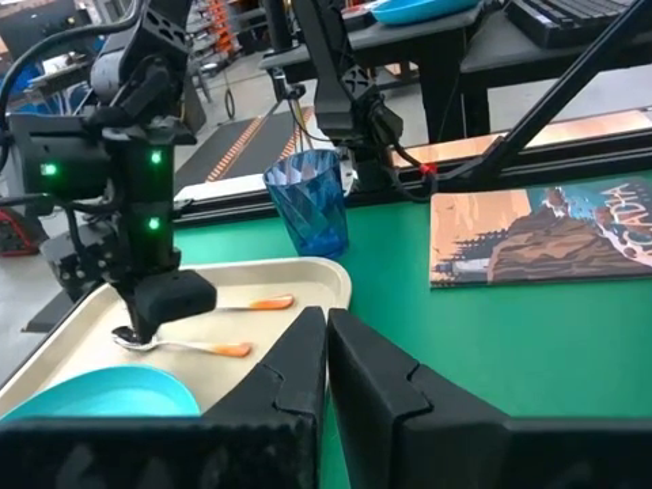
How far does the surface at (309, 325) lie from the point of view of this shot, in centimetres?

I'd say 9.2 cm.

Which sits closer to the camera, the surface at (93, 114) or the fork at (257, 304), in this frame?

That would be the surface at (93, 114).

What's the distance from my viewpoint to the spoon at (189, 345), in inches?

It's about 17.9 in away.

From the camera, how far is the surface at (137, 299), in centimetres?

Somewhere near 35.4 cm.

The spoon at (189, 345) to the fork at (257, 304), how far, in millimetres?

Around 84 mm.

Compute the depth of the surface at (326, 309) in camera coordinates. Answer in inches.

That's 17.9 in.

